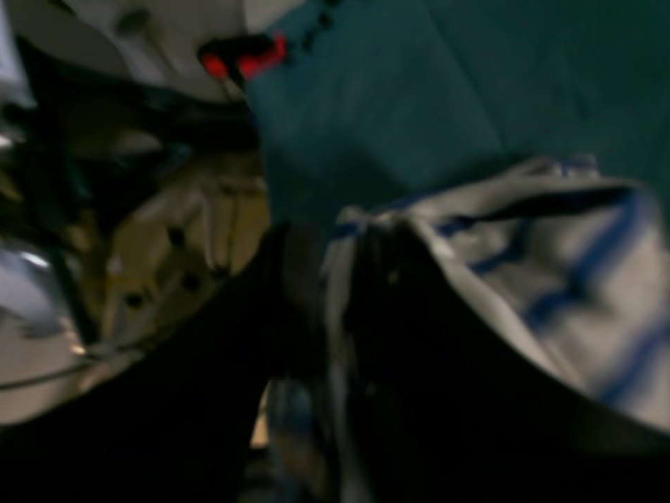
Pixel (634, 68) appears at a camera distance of 7 inches.
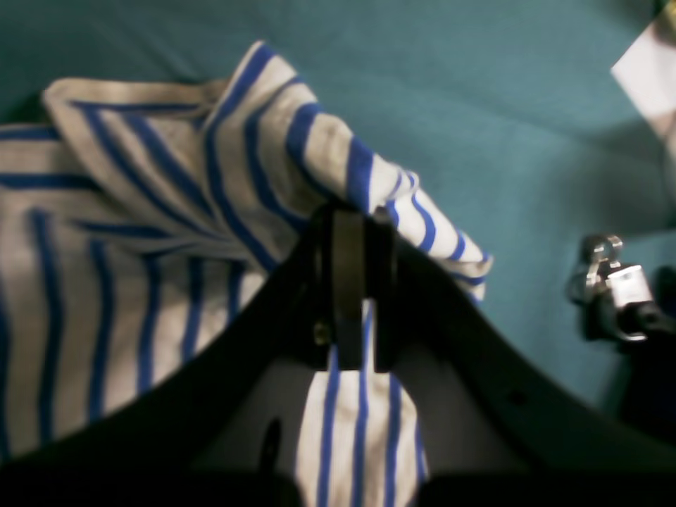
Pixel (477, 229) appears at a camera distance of 8 inches.
